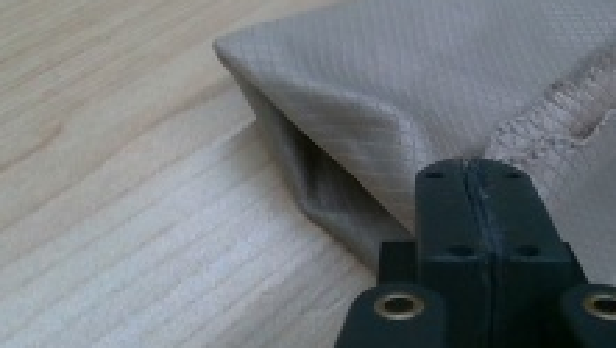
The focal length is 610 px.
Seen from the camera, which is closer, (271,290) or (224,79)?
(271,290)

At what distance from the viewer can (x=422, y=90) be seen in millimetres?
155

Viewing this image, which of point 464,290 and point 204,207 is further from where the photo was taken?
point 204,207

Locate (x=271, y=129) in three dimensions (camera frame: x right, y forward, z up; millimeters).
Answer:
(-9, 164, 12)

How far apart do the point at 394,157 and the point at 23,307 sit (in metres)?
0.091

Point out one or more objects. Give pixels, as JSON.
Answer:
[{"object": "cloth", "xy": [444, 76]}]

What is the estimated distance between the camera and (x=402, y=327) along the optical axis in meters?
0.068

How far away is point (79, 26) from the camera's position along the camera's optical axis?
0.633ft

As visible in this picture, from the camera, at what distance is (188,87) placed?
0.182m

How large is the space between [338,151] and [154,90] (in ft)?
0.212

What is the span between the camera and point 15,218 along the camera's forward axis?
16.0cm

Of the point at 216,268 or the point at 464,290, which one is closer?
the point at 464,290

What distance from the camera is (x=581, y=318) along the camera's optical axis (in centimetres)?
6.6

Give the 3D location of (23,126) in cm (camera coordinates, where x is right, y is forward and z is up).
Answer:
(-7.4, 17.4, 1.3)

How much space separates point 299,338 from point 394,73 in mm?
72

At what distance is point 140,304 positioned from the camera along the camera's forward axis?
0.487 feet

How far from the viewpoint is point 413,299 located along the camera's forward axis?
73 millimetres
